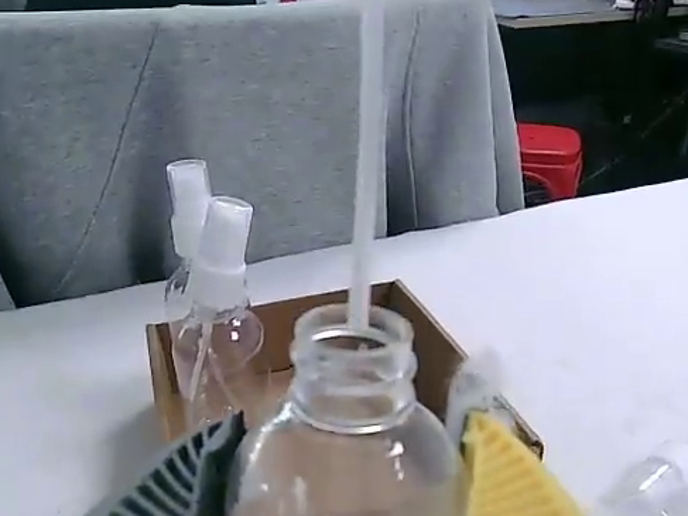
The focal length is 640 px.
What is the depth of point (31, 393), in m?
0.393
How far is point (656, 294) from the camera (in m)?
0.437
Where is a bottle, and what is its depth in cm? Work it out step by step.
Pixel: (348, 485)
Edge pixels: (233, 464), (462, 464)
Apparent size = 462 - 233 = 229 px
True size ≈ 4.0 cm
Depth = focal length · true size / apparent size = 640 · 4.0 / 229 = 11.2 cm
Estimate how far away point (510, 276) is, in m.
0.468
